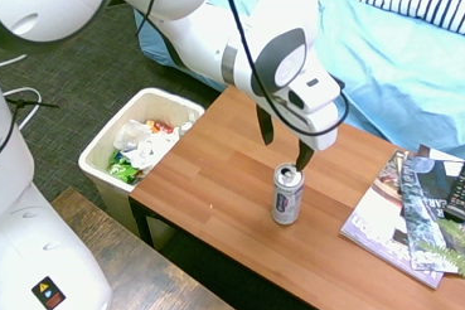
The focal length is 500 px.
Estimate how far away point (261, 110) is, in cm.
87.9
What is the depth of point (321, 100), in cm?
71.6
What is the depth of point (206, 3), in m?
0.464
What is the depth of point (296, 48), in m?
0.640
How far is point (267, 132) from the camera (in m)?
0.901
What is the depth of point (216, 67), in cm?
65.4
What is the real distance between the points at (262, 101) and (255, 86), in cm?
21.6
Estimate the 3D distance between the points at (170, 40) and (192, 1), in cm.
22.2
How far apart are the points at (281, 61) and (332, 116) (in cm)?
16.2
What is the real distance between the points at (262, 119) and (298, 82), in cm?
17.7
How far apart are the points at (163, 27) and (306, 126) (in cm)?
27.8
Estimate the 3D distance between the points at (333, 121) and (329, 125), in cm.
0.8
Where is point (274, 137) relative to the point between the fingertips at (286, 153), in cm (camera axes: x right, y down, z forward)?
-2.0, -2.6, 2.4
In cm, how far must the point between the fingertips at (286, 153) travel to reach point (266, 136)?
4.7
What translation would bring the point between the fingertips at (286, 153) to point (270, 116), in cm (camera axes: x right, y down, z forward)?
-3.1, -6.6, -1.8
